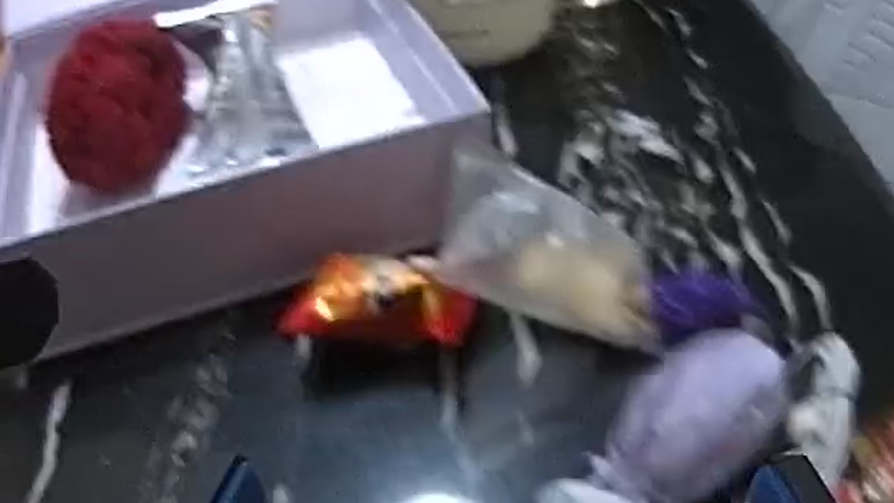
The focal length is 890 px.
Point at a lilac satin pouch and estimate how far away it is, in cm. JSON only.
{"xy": [697, 418], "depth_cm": 24.0}
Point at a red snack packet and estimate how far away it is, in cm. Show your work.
Pixel: (362, 295)
Edge pixels: (298, 292), (475, 311)
Size in pixels = √((475 − 298)² + (311 − 292)²) = 178 px
Actual size ≈ 6.5 cm
Depth = focal length × actual size / size in pixels = 890 × 6.5 / 178 = 32.5 cm
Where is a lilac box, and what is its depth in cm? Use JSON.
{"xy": [385, 101], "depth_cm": 47.2}
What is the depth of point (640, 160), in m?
0.424
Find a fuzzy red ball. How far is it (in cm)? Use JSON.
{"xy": [114, 95], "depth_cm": 38.9}
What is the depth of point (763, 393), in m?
0.238
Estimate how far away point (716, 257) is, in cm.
36.6
